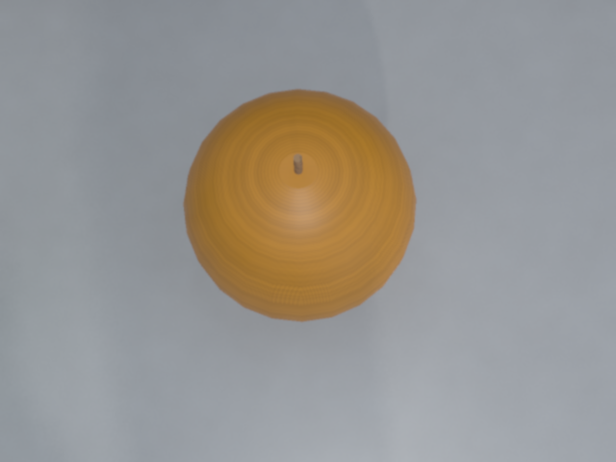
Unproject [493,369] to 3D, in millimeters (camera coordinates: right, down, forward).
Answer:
(68, 50, 272)

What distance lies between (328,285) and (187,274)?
0.078 m

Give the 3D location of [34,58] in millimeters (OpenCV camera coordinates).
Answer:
(-112, -71, 304)

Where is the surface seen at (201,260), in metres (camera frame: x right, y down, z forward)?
(-0.034, 0.009, 0.237)

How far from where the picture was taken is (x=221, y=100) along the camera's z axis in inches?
11.79

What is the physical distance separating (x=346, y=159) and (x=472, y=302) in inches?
3.57

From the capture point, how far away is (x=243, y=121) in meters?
0.228

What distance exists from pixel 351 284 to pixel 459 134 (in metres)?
0.100

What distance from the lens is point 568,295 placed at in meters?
0.279

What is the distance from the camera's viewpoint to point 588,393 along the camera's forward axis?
0.884 feet

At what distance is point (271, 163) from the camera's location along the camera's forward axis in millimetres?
218

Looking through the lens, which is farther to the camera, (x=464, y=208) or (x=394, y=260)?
(x=464, y=208)

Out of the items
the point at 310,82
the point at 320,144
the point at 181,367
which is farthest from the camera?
the point at 310,82

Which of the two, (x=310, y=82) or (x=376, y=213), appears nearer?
(x=376, y=213)

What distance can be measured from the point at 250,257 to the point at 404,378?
86mm

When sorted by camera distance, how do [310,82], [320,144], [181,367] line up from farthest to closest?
[310,82]
[181,367]
[320,144]

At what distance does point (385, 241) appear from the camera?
0.739 ft

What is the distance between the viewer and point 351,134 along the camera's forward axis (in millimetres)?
224

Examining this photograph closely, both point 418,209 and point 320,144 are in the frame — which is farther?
point 418,209

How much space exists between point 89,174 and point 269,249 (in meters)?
0.109

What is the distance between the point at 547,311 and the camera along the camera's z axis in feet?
0.909

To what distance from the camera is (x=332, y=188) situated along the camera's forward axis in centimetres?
21.6

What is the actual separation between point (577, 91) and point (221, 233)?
0.165m
